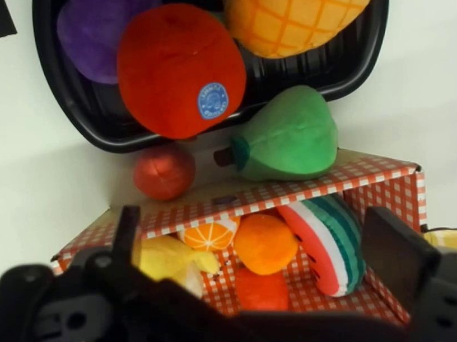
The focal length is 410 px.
Input: Estimate how far the large round red plush fruit seen at (x=173, y=72) lies from the purple rounded plush fruit seen at (x=103, y=27) in the physical scene.
Output: 0.073 m
Input: Quick check: width of the small red rounded fruit seen at (x=164, y=172)?
Output: 0.053 m
Input: What's the distance from my viewpoint to the small red rounded fruit seen at (x=164, y=172)?
Output: 0.322 m
